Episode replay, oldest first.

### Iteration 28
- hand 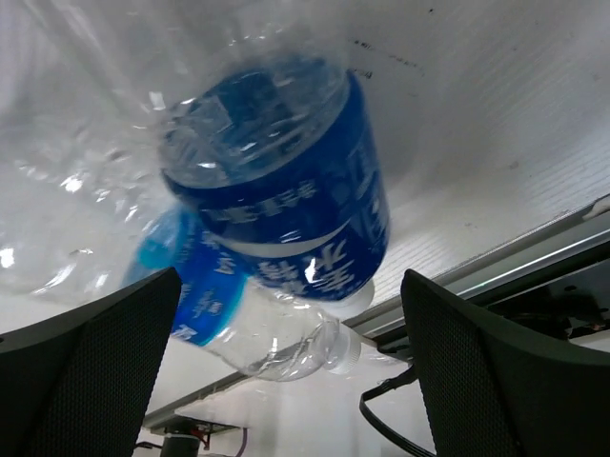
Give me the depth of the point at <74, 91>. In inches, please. 5.7
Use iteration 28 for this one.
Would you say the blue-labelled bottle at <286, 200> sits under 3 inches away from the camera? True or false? false
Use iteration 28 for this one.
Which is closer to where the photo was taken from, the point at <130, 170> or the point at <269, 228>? point at <269, 228>

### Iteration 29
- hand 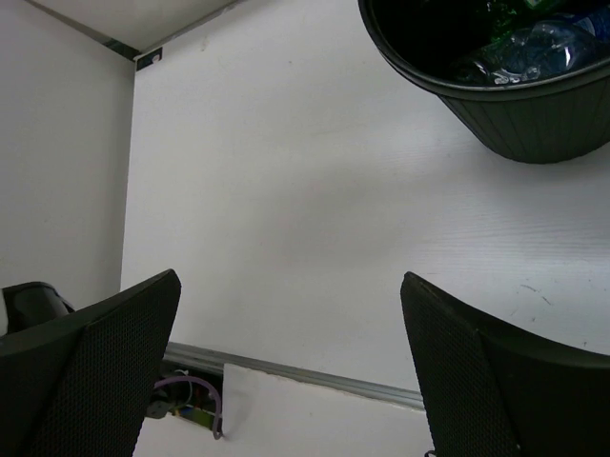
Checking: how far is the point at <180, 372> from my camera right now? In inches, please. 28.3
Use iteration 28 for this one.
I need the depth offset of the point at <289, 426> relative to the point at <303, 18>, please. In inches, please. 17.9
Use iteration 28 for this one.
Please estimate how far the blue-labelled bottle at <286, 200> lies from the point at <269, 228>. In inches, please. 0.4
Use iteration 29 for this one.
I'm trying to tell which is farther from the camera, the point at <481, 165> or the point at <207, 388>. point at <207, 388>
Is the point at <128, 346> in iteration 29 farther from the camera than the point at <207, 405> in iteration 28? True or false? false
